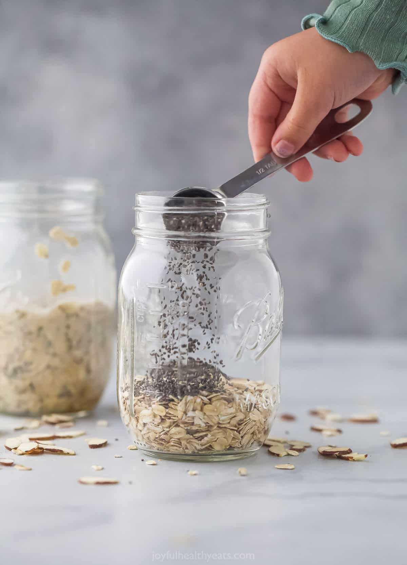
How much is the distance from the glass mason jar near <198, 328> to the metal measuring spoon near <280, 163>?
103 millimeters.
Estimate how far the spot at <154, 206> lies from the sliced almond near <97, 481> in the physical scene.
132 millimeters.
Camera distance of the glass mason jar near <198, 328>?
464 millimeters.
How far off is the sliced almond near <97, 481> from whoever took this picture?
450 millimeters.
From where this photo was taken, how far away is the metal measuring spoon?
508 millimeters.
What distance is the spot at <154, 206> from the camera at?
473 millimeters.
Where along the depth axis is the spot at <264, 290>, counting from the camera?
479 millimeters.
